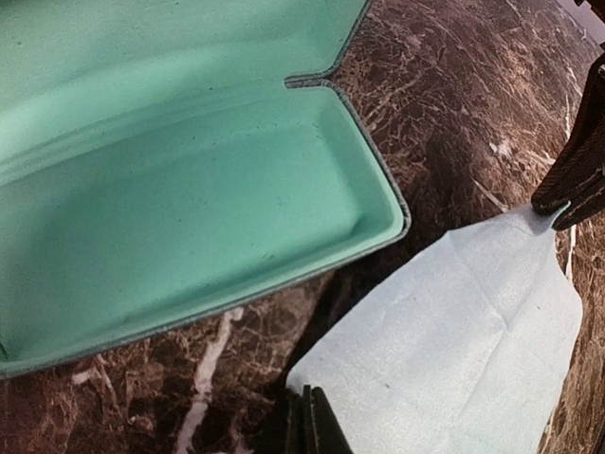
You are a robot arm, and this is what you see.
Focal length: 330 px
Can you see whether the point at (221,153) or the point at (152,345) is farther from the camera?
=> The point at (221,153)
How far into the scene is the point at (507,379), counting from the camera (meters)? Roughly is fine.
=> 0.11 meters
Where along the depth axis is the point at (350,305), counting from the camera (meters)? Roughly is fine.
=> 0.11 meters
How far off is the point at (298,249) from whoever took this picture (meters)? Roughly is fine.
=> 0.11 meters
